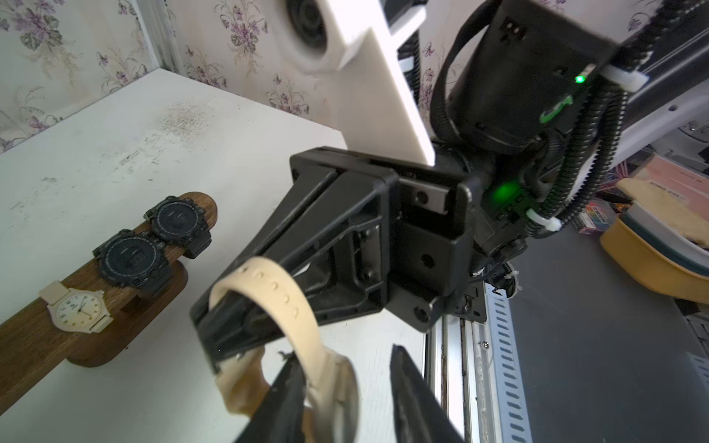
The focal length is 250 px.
Prompt: A bar sliding in from the left side of the image would reach which one last, the cream-strapped watch at pixel column 259, row 279 or the beige watch at pixel column 77, row 308?
Response: the cream-strapped watch

Prompt: Considering only the beige watch at pixel column 77, row 308 and the cream-strapped watch at pixel column 259, row 279, is the cream-strapped watch at pixel column 259, row 279 in the background or the foreground?
Response: the foreground

Prompt: Suppose a fan blew on the beige watch at pixel column 77, row 308 from the side that faces the centre of the picture. Which way would it get pushed, left or right?
Response: left

Prompt: If the gripper always grabs whichever remaining object is closest to the camera, would it grab the cream-strapped watch at pixel column 259, row 279 later than the beige watch at pixel column 77, row 308?
Response: no

